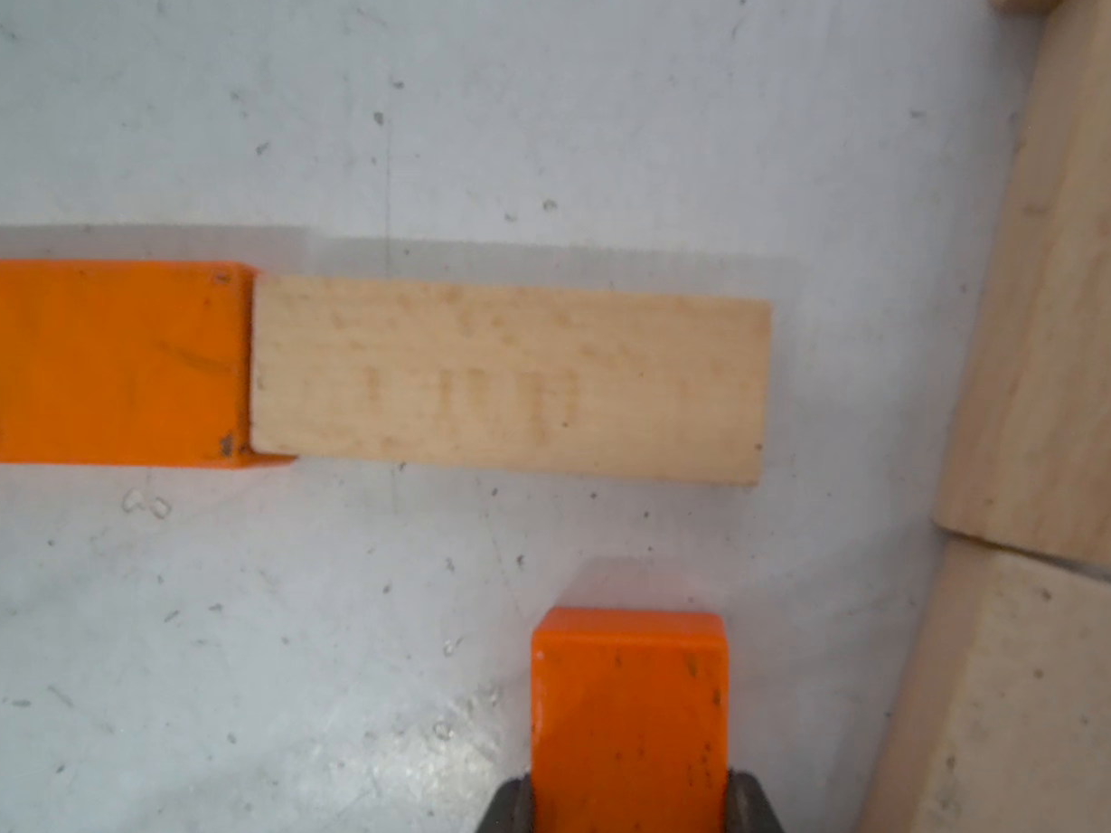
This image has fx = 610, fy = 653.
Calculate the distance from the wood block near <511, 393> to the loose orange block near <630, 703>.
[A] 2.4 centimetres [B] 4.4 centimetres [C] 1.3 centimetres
[B]
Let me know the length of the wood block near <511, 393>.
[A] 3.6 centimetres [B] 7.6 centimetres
[B]
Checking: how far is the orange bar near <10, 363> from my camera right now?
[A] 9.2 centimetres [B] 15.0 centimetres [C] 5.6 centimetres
[A]
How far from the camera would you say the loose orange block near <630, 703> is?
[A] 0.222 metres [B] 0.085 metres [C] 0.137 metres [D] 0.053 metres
[B]
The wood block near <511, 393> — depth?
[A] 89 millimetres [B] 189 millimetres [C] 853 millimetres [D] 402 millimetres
[A]
